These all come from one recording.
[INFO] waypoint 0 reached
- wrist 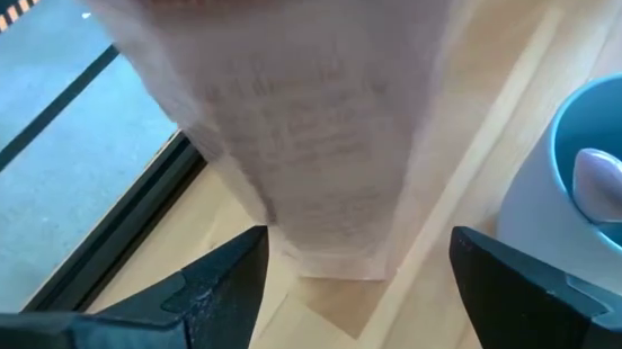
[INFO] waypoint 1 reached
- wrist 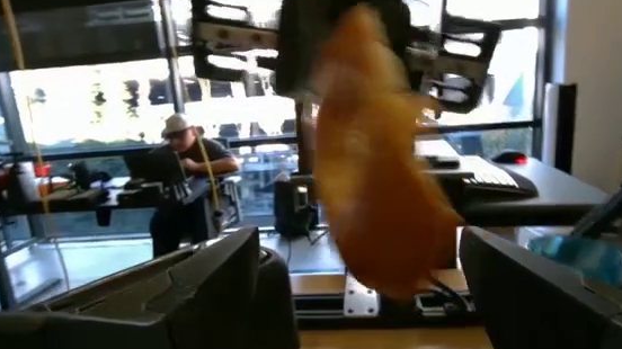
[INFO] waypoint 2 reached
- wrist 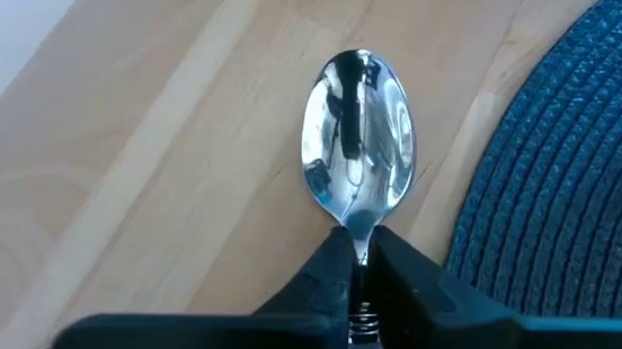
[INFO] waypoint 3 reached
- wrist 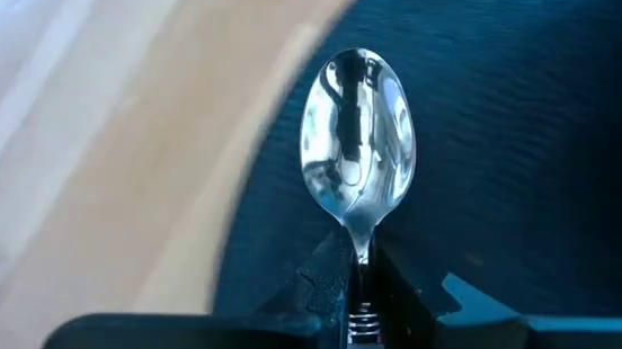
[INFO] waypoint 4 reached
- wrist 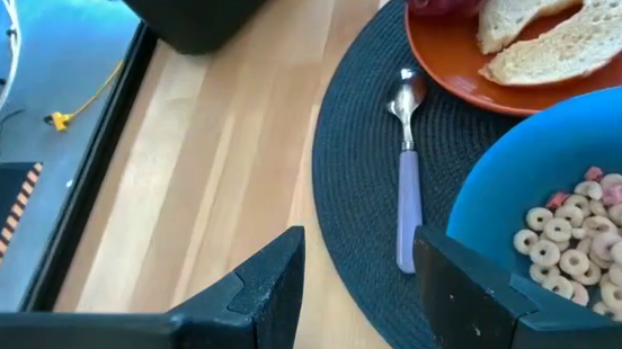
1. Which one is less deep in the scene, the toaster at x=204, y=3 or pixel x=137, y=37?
the toaster at x=204, y=3
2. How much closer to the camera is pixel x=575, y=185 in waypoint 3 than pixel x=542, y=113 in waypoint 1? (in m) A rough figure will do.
2.7 m
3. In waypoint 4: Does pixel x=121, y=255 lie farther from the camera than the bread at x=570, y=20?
yep
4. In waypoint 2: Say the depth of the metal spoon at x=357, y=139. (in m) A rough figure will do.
around 0.1 m
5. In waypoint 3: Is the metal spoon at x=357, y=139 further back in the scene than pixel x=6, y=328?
nope
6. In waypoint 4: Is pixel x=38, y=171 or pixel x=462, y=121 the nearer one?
pixel x=462, y=121
